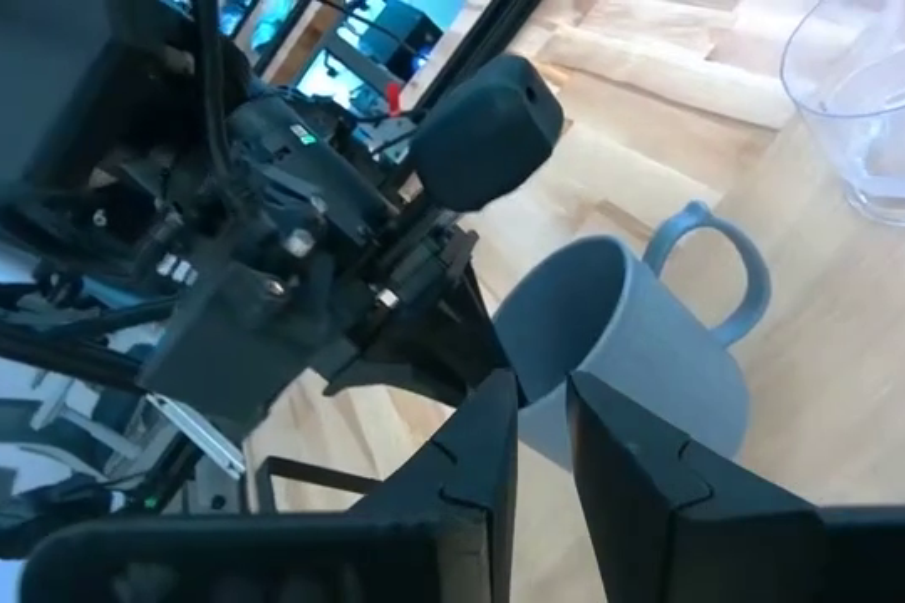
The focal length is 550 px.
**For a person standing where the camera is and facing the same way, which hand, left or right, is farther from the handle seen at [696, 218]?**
left

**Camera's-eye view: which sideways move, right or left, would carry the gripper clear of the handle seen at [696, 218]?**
left

